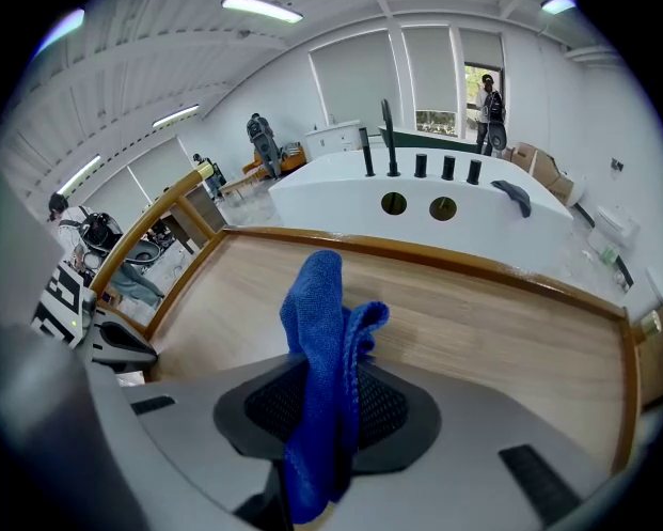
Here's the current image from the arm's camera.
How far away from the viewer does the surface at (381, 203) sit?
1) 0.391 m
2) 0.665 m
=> 2) 0.665 m
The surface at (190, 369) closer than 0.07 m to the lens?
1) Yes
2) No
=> 2) No
